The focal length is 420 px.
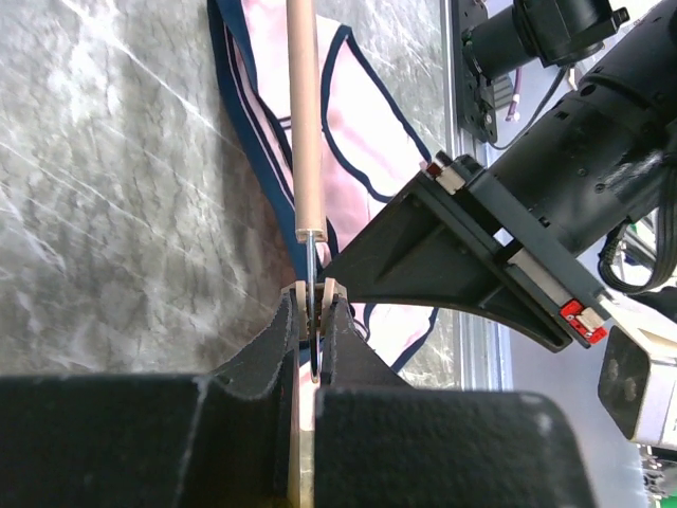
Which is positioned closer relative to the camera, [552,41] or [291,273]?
[291,273]

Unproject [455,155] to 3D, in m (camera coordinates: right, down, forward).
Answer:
(0.123, -0.105, 0.429)

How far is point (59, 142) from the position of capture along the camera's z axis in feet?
0.620

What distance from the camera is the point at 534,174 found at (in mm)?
170

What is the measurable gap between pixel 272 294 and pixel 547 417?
22.6cm

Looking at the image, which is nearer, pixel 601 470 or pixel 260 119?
pixel 260 119

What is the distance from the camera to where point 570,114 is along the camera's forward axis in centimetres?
16.8

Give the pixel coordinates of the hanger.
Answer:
(305, 116)

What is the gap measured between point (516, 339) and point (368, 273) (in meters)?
0.305

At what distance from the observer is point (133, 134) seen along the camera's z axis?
21.2 cm

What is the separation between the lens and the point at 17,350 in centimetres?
16.6

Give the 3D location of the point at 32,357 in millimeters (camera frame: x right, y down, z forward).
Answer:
(-126, 41, 169)

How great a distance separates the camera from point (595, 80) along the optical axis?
0.555 ft

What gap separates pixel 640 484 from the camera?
2.040 ft

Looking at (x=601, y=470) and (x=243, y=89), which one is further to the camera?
(x=601, y=470)

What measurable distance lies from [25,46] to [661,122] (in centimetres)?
26.9

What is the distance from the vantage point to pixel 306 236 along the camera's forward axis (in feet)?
0.473

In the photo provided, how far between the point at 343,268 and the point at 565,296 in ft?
0.326
